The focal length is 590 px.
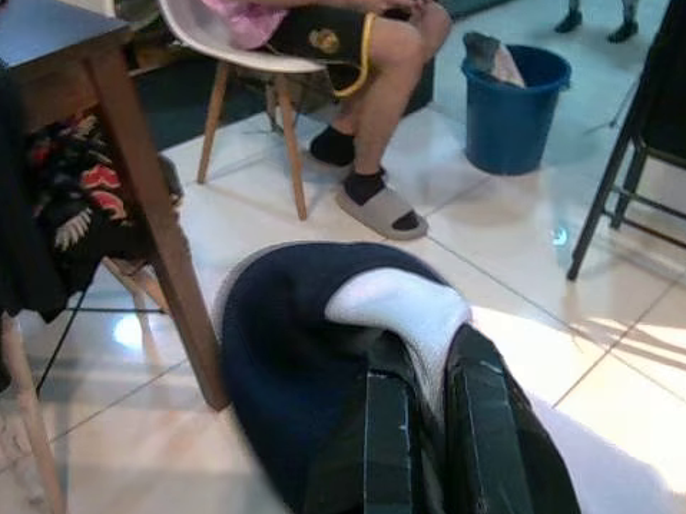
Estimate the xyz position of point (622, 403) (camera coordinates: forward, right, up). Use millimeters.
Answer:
(967, 474, -248)

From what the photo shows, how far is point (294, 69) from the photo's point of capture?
3.791 ft

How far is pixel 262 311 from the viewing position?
11.9cm

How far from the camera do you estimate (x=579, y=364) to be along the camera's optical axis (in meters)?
1.026

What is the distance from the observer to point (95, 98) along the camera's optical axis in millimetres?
630

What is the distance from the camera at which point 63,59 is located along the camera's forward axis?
1.901ft

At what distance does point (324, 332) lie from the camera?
111mm

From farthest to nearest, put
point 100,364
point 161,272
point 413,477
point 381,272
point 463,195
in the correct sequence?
point 463,195
point 100,364
point 161,272
point 381,272
point 413,477

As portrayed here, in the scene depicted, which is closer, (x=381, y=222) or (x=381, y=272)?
(x=381, y=272)

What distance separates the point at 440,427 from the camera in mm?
82

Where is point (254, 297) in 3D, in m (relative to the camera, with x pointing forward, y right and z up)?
(0.121, -0.018, -0.008)

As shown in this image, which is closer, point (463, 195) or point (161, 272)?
point (161, 272)

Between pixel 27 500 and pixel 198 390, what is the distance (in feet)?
0.937

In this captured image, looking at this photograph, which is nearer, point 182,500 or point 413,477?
point 413,477

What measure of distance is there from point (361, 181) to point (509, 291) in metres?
0.416

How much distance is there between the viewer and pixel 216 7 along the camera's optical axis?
3.778ft

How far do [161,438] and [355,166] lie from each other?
702 millimetres

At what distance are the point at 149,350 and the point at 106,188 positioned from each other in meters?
0.431

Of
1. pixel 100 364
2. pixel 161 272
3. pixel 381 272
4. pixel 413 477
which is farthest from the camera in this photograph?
pixel 100 364

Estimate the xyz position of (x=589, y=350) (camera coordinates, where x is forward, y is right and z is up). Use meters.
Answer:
(1.049, 0.451, -0.171)

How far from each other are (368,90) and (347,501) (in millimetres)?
1211

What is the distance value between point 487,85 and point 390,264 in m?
1.326

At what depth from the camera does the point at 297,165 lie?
1.321 meters
